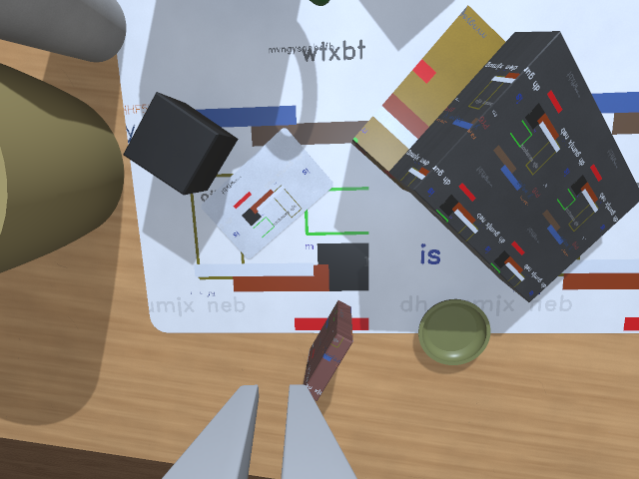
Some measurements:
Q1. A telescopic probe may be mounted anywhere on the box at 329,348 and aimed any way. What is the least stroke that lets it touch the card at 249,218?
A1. around 2.6 inches

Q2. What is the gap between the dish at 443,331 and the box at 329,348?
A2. around 2.0 inches

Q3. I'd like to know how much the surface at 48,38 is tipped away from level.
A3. around 84°

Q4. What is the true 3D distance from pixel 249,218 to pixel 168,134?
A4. around 3.1 inches

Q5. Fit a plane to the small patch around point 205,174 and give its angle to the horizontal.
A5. around 90°

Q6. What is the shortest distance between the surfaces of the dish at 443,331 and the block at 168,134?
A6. around 7.2 inches

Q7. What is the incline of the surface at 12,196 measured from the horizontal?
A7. around 89°

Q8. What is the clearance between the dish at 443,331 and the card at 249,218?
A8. around 4.5 inches

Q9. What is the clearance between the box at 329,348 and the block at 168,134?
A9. around 5.0 inches

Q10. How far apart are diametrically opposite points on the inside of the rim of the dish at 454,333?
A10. around 1.8 inches

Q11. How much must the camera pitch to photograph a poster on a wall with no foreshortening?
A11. around 78°

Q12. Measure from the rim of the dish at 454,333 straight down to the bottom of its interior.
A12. around 0.3 inches

